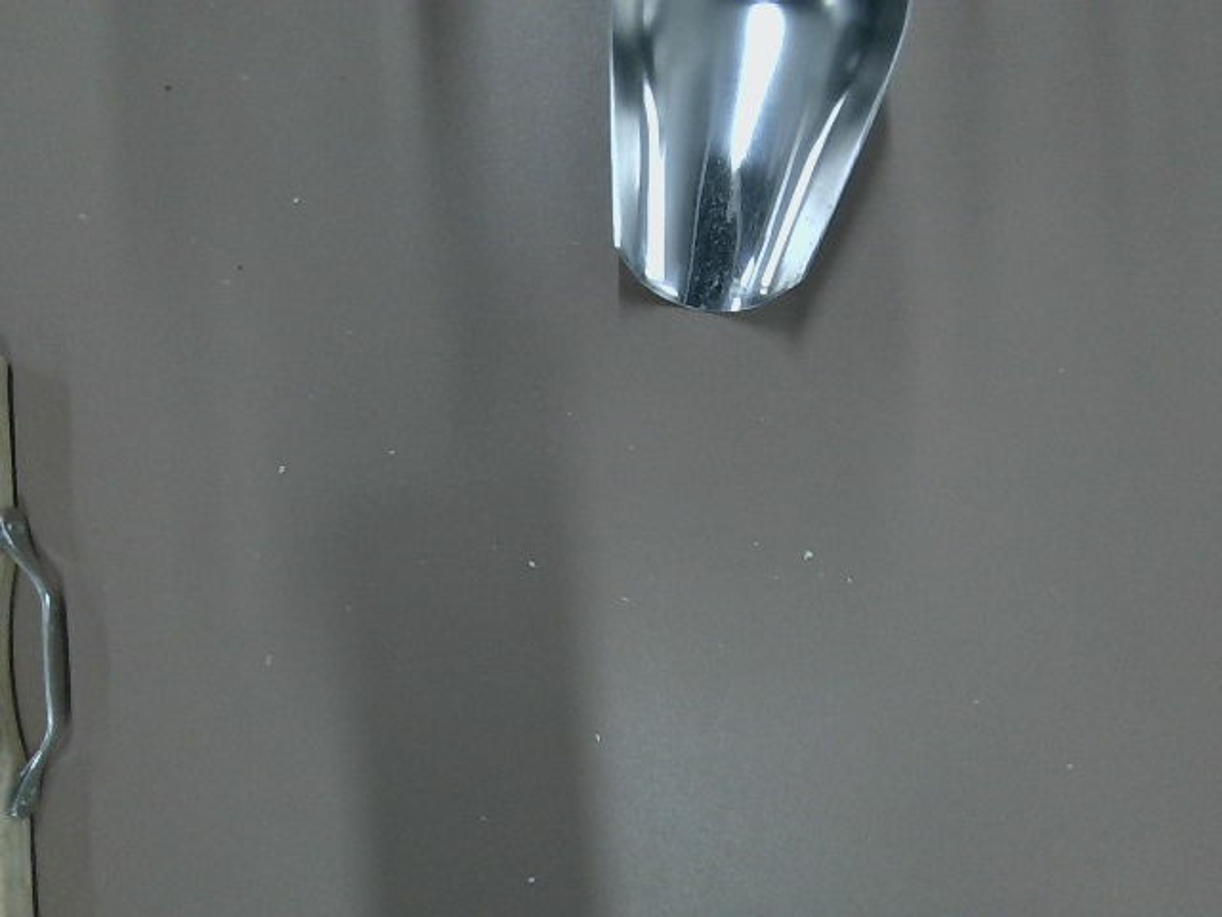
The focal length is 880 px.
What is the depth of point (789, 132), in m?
0.303
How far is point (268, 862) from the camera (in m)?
0.341
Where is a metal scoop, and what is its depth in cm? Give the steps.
Location: (745, 100)
Edge pixels: (611, 155), (856, 155)
Apparent size = 856 - 611 = 245 px
Physical size ≈ 8.4 cm
Distance from the camera = focal length · physical size / apparent size = 880 · 8.4 / 245 = 30.2 cm
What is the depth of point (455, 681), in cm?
33.6
